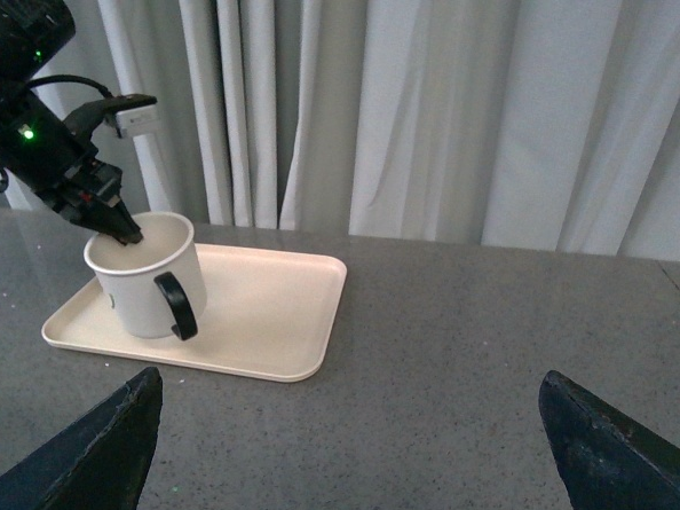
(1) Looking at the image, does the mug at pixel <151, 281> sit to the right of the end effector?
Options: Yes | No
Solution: No
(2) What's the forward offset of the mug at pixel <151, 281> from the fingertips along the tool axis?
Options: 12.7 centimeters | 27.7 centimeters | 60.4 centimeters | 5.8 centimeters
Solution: 27.7 centimeters
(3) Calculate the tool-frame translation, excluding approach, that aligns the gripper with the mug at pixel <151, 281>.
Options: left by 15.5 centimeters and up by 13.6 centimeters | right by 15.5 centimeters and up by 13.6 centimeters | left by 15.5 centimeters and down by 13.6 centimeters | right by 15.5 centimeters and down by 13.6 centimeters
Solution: left by 15.5 centimeters and down by 13.6 centimeters
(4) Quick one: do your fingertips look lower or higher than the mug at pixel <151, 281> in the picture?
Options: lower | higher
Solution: lower
